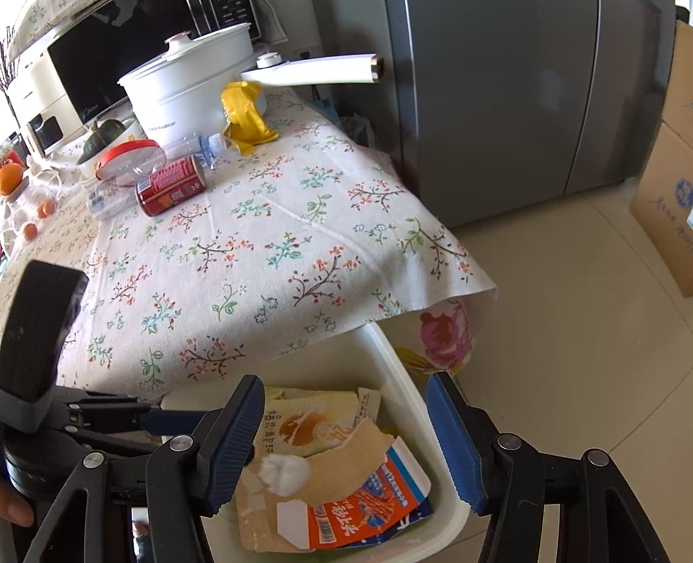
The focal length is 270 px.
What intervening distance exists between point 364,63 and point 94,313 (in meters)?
0.436

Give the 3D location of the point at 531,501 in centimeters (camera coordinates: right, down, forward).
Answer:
(4.5, 5.1, 5.0)

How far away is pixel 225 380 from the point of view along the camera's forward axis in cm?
26.4

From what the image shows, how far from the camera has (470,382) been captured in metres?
0.448

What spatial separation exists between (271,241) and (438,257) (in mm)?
153

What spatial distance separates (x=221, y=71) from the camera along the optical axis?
33.8 cm

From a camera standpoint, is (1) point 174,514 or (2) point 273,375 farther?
(2) point 273,375

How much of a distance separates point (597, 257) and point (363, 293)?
2.234ft

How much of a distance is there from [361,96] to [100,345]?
0.664m

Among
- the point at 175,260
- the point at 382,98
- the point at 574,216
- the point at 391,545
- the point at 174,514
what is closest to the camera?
the point at 174,514

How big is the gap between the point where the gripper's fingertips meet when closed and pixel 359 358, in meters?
0.177

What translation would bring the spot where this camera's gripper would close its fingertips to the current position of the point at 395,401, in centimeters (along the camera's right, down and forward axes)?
(4.5, 6.7, 13.7)

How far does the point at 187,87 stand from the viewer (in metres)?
0.324

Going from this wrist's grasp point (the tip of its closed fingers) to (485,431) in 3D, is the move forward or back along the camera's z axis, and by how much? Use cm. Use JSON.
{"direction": "back", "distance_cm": 5.1}

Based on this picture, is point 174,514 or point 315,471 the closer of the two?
point 174,514

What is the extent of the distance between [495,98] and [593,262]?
0.456 meters

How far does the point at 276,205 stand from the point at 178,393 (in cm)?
21.4

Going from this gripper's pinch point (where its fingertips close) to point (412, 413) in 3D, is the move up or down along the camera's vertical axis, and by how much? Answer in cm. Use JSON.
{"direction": "down", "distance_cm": 6.5}

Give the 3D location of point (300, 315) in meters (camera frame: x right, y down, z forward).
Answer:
(-0.037, 0.020, 0.249)

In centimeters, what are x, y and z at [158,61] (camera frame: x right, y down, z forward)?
(-26.1, -31.9, 27.4)

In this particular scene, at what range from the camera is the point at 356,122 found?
594 mm

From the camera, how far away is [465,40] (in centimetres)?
31.2

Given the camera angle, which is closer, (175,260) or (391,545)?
(391,545)

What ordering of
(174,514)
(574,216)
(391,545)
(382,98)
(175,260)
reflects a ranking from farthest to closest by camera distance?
(574,216)
(382,98)
(175,260)
(391,545)
(174,514)

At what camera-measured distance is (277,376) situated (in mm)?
308

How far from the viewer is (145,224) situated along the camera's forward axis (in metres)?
0.331

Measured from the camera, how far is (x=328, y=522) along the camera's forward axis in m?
0.236
